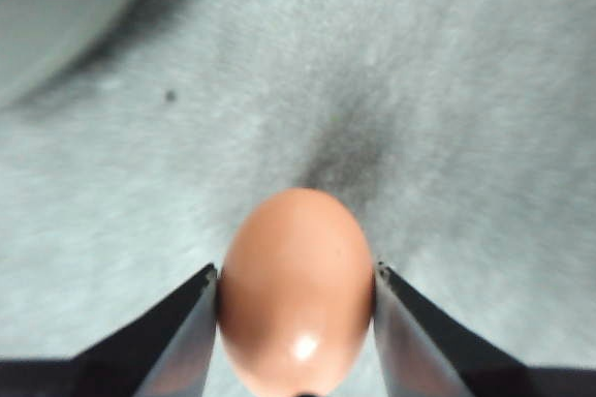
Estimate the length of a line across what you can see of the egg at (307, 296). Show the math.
Actual size ≈ 3.9 cm
Opposite edges: (218, 296), (372, 296)
Size in the image = 372 - 218 = 154 px
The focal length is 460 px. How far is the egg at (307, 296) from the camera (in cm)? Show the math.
Depth = focal length · actual size / size in the image = 460 · 3.9 / 154 = 11.6 cm
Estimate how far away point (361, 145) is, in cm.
15.5
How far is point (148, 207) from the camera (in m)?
0.17
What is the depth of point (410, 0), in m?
0.15
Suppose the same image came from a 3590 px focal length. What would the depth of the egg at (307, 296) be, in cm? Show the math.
Depth = focal length · actual size / size in the image = 3590 · 3.9 / 154 = 90.9 cm
